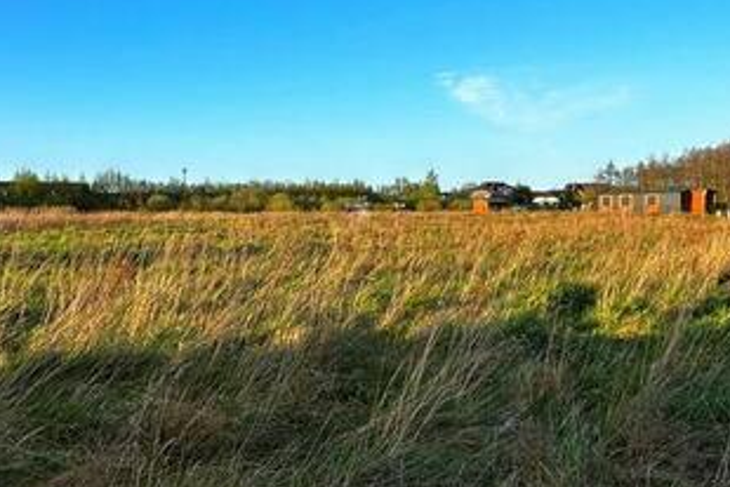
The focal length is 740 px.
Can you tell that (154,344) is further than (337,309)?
No

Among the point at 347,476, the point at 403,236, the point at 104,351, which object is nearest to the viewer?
the point at 347,476

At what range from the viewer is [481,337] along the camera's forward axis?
216 inches

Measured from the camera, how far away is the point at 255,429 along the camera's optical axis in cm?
346

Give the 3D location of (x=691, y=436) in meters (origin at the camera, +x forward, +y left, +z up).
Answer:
(3.88, -1.52, -0.93)

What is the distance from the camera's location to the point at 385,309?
7.07m

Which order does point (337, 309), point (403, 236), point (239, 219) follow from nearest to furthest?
point (337, 309) → point (403, 236) → point (239, 219)

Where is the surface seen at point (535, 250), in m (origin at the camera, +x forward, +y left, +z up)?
(13.23, -2.78, -0.13)

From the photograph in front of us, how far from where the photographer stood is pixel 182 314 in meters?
5.75

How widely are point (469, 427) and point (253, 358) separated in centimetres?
144

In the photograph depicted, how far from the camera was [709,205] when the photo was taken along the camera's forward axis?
69624mm

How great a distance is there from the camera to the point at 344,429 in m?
3.78

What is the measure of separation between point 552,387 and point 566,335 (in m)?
1.25

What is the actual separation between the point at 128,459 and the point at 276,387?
1.53 metres

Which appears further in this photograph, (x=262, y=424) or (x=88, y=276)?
(x=88, y=276)

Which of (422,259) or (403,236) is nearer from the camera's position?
(422,259)

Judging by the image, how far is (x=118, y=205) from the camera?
223 feet

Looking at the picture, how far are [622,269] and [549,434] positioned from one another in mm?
6678

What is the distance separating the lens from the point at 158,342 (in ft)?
16.4

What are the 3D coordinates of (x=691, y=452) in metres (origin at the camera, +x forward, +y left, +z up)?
(3.57, -1.40, -0.93)

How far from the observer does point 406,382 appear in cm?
429

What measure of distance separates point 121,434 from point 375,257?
870 cm

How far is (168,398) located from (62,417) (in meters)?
0.54
